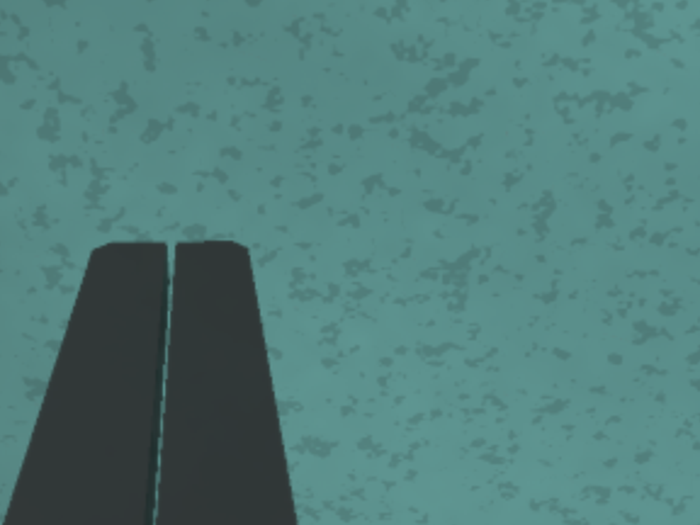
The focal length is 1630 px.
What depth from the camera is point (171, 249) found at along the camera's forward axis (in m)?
0.739

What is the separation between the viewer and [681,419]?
83.3 cm

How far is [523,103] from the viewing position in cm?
68.1

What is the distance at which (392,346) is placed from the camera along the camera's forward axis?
2.590ft

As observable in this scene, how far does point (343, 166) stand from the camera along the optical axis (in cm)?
70.5
